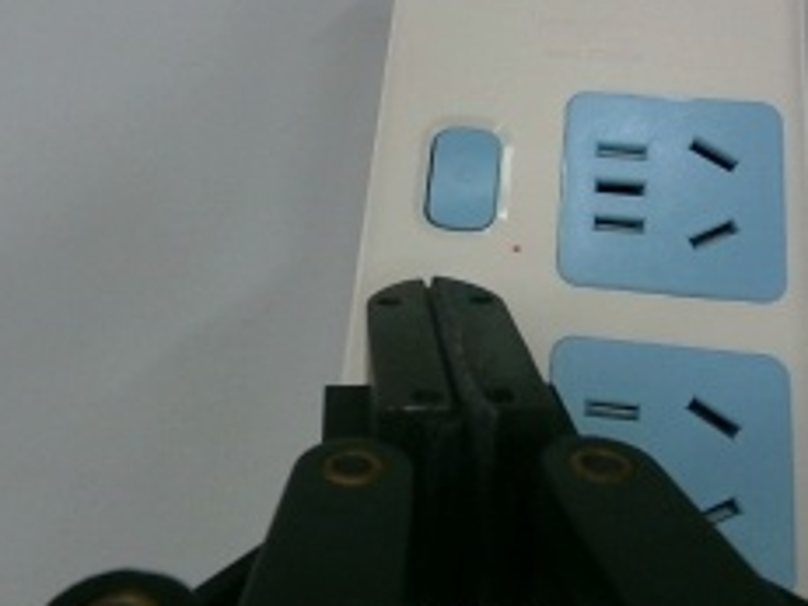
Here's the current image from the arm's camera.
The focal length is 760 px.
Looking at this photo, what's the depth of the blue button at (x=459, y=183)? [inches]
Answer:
Approximately 5.0 in
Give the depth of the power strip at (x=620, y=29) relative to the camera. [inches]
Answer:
Approximately 5.2 in
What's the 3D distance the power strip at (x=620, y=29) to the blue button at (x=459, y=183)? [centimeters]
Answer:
Approximately 4.1 cm
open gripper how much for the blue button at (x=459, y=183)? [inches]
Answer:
Approximately 0.5 in
